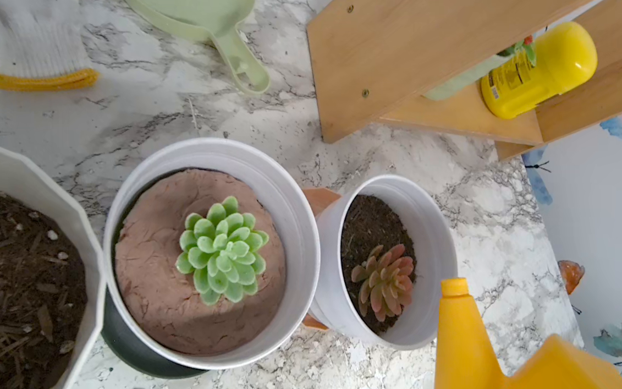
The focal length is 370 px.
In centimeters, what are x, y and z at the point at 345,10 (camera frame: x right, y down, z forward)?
(4.0, -19.5, 42.2)

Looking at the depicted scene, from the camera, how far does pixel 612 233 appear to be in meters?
0.64

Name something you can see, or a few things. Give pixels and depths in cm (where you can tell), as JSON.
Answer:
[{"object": "yellow bottle", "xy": [543, 71]}, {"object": "green succulent", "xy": [221, 250], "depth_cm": 22.7}, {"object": "small pot", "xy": [433, 230], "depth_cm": 34.0}]

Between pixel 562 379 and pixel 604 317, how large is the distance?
668 millimetres

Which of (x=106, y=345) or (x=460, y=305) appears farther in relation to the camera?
(x=106, y=345)

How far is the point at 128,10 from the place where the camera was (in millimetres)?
358

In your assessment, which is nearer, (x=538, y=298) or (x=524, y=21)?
(x=524, y=21)

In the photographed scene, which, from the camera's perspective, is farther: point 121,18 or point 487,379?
point 121,18

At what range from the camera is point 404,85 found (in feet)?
1.18

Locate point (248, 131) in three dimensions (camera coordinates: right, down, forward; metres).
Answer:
(-0.065, -0.062, 0.392)

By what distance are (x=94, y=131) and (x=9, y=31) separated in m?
0.09

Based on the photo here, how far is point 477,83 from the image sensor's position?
0.51 metres

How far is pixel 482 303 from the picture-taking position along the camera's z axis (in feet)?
1.70

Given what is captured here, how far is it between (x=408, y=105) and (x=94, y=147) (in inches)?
12.46

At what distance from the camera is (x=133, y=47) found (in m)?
0.35

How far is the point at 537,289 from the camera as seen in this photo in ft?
1.97

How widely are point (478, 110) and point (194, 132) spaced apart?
0.37 m

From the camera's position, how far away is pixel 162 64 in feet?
1.18
